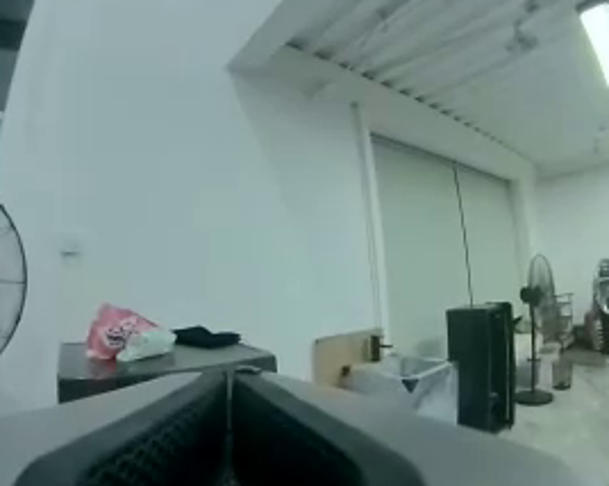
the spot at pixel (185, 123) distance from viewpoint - 174 centimetres
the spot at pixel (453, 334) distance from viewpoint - 280 centimetres
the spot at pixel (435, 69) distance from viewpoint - 259 centimetres
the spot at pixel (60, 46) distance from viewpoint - 132 centimetres
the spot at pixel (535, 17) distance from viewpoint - 192 centimetres
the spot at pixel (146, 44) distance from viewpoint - 163 centimetres
